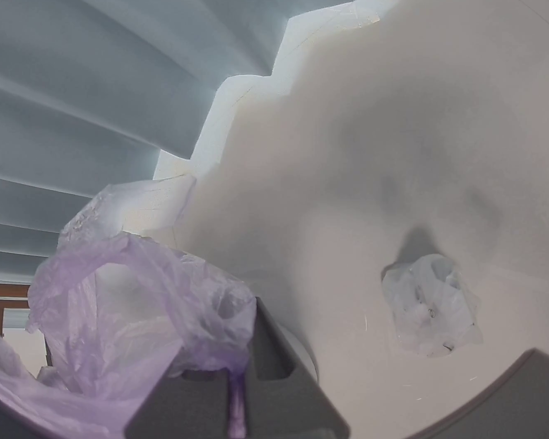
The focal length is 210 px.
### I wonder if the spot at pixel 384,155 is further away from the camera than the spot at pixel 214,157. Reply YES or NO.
NO

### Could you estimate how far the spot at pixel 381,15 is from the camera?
The spot at pixel 381,15 appears at a camera distance of 24.2 cm.

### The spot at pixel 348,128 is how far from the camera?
The spot at pixel 348,128 is at a depth of 27.3 cm.

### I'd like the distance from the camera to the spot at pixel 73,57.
The spot at pixel 73,57 has a depth from the camera of 15.4 cm.

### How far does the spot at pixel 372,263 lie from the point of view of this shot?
Seen from the camera, the spot at pixel 372,263 lies at a depth of 24.6 cm.

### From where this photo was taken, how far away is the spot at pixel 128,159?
As far as I can tell, the spot at pixel 128,159 is 38.3 cm from the camera.

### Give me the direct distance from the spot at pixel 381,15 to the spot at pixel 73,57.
The distance from the spot at pixel 381,15 to the spot at pixel 73,57 is 47.7 cm.

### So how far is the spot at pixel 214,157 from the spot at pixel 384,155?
The spot at pixel 384,155 lies at a distance from the spot at pixel 214,157 of about 30.0 cm.

